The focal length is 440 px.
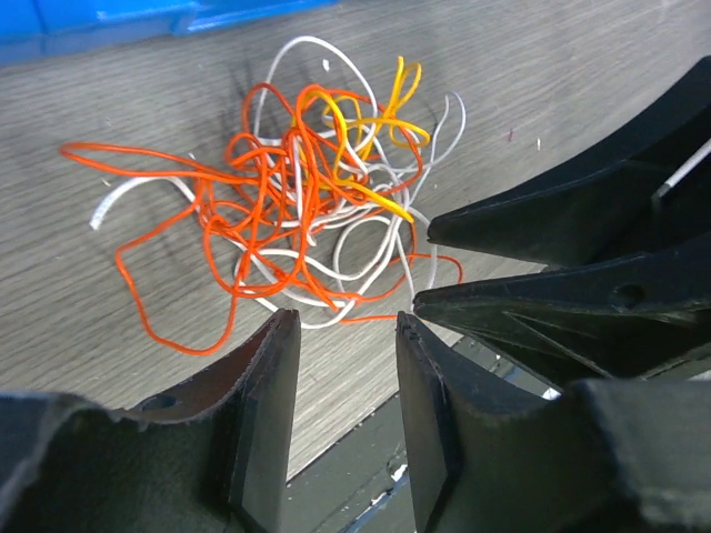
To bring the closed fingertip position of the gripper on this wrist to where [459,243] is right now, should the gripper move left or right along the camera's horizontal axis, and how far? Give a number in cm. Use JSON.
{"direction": "right", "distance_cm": 5.2}

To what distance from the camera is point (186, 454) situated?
0.050 m

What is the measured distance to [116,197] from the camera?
166mm

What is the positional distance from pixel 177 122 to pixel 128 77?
0.023 meters

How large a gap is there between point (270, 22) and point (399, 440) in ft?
0.806

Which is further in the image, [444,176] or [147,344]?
[444,176]

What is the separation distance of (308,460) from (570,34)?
1.143 feet

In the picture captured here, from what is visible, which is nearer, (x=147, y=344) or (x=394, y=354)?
(x=147, y=344)

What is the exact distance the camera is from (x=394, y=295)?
0.259 meters

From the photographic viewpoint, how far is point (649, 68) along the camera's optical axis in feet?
1.324

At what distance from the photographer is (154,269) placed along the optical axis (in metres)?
0.179

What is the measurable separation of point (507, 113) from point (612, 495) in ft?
0.987

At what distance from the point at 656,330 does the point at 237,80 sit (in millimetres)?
186

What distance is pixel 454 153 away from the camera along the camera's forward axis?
0.271m

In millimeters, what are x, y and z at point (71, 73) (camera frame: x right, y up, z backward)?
(-101, 69, -153)

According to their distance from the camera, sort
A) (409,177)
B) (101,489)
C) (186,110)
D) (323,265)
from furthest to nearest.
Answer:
(409,177) > (323,265) > (186,110) > (101,489)

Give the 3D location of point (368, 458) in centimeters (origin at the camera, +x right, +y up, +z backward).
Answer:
(0.7, -11.6, -26.6)

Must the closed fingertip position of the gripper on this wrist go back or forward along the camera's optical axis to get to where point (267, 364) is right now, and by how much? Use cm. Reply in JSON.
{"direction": "back", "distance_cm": 5.4}

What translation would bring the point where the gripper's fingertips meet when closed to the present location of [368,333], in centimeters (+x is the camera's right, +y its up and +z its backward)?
(1.0, -1.9, -10.2)

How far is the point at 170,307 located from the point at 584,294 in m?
0.159

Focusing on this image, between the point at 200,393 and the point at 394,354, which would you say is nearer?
the point at 200,393

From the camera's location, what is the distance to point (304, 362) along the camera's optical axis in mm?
229

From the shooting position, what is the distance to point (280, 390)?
0.343ft

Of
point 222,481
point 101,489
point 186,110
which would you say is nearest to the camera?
point 101,489

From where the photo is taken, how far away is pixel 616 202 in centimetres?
16.7

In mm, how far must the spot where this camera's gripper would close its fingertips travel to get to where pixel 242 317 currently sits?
75

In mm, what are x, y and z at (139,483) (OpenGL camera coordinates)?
(-22, -22, -44)
